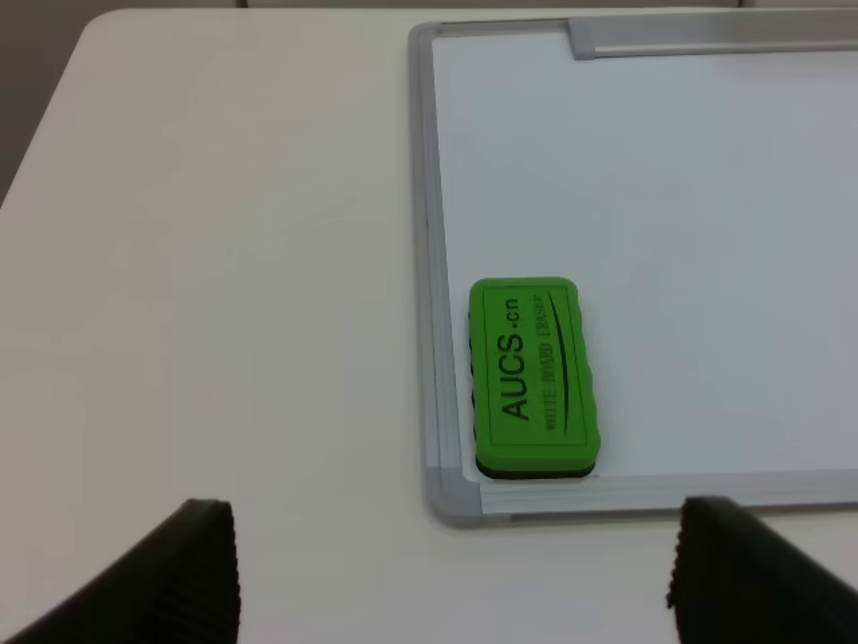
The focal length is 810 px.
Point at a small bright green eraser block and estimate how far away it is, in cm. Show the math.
Pixel: (534, 403)
Edges: (474, 380), (590, 375)
Span in the image = √((590 − 474)² + (380 − 375)²) = 116 px
Actual span ≈ 5.7 cm
Depth = focal length × actual span ÷ span in the image = 810 × 5.7 ÷ 116 = 39.8 cm
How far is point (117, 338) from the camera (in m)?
0.442
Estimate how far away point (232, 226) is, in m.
0.490
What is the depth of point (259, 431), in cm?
40.9
